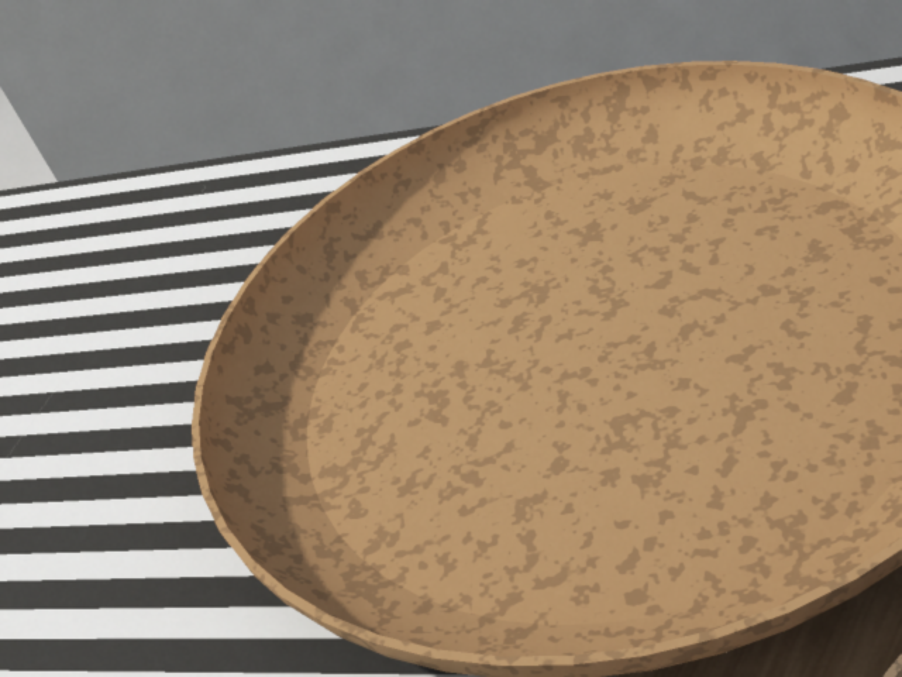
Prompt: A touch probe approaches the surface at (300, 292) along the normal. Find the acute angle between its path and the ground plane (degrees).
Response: 51

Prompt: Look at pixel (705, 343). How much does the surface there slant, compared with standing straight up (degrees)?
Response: 90

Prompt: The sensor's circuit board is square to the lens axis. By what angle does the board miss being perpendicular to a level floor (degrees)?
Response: 39

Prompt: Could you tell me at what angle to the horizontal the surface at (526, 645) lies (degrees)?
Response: 27

